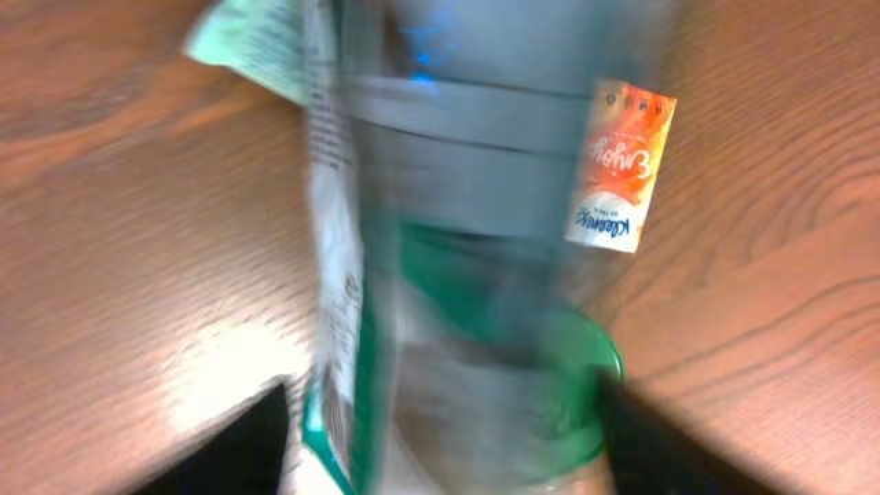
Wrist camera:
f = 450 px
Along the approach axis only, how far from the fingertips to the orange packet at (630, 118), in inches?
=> 5.0 inches in the pointing direction.
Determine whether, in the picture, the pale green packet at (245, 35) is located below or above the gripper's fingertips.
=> The pale green packet at (245, 35) appears above the gripper's fingertips in the picture.
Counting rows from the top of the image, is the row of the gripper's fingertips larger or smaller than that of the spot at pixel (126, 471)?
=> The row number is smaller for the gripper's fingertips.
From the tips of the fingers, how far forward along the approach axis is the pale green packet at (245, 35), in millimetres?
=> Looks like 104 millimetres.
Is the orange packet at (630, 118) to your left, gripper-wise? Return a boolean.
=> false
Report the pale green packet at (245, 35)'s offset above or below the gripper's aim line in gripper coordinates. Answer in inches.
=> Shift 2.9 inches up.
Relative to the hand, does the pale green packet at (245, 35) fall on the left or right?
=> Left, I think.
